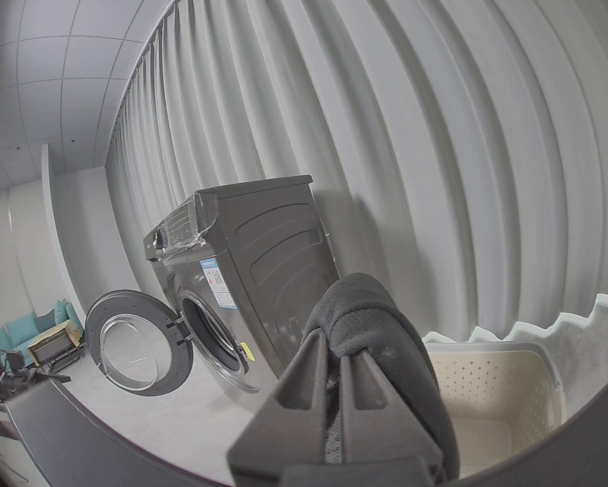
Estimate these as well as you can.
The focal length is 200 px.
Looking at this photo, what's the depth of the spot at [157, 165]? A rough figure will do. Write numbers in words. one hundred forty-seven centimetres
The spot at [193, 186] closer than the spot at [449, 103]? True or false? false
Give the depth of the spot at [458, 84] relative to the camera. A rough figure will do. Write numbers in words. forty centimetres
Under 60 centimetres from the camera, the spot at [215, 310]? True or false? true
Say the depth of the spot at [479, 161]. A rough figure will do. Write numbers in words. forty-six centimetres
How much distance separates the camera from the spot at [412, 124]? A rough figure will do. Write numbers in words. fifty-four centimetres
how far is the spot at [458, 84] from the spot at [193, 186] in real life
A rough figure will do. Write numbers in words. one hundred fifty-four centimetres
